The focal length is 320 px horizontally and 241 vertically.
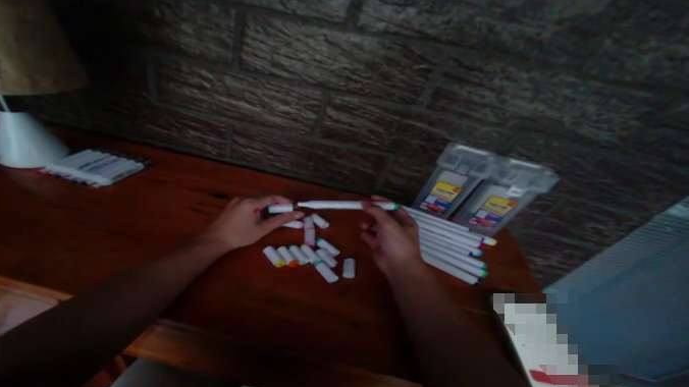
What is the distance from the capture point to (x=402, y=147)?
1.880ft

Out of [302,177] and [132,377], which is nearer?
[132,377]

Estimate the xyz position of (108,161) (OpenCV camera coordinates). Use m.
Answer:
(-0.388, -0.069, 0.502)

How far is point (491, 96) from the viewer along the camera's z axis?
506mm

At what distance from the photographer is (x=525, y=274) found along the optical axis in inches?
20.49

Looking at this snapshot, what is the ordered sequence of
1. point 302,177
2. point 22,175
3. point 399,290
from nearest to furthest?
point 399,290, point 22,175, point 302,177

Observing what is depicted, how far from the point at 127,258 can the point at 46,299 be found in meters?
0.092

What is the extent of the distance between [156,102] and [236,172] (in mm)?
218

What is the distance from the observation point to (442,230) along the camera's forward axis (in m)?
0.540

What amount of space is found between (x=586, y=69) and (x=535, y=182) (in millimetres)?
201

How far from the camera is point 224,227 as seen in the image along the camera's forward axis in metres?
0.369

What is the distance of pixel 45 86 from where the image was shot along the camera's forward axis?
0.369 metres

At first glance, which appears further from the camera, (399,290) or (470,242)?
(470,242)

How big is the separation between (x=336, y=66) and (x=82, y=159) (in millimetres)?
449

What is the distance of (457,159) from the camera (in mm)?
506

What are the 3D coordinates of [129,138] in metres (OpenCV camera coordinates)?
(-0.438, -0.149, 0.629)

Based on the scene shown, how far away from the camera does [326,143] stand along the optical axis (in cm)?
58.3

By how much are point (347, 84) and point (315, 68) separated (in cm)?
5.8

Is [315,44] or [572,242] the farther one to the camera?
[572,242]

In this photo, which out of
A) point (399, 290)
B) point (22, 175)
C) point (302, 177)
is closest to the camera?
point (399, 290)

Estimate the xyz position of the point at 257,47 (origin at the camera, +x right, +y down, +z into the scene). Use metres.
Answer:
(-0.132, -0.292, 0.493)

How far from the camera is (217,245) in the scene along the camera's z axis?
1.169ft

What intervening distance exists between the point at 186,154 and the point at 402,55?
0.457 metres
